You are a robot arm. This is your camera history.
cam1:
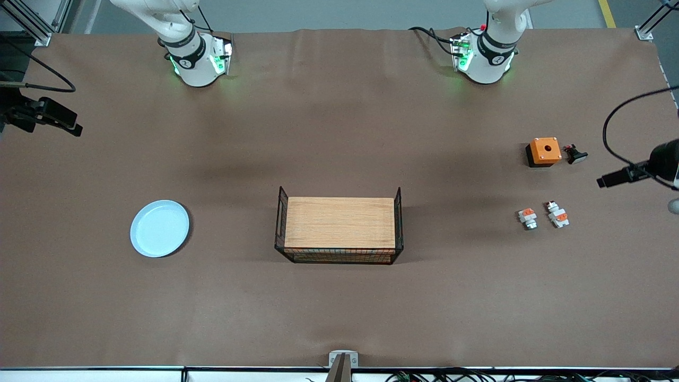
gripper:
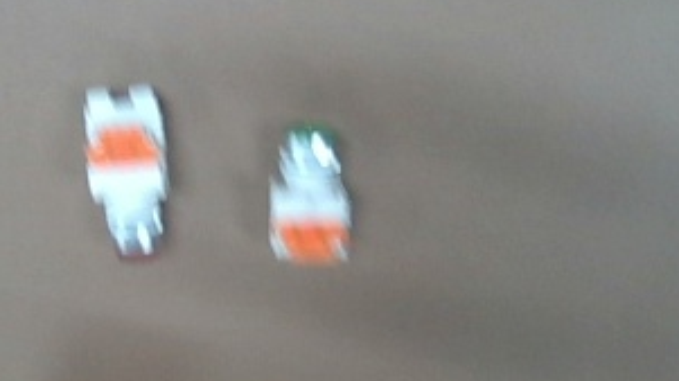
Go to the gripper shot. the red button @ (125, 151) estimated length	8.4 cm
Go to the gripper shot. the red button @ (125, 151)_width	4.0 cm
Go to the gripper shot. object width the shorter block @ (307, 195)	3.9 cm
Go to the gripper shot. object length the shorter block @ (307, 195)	7.0 cm
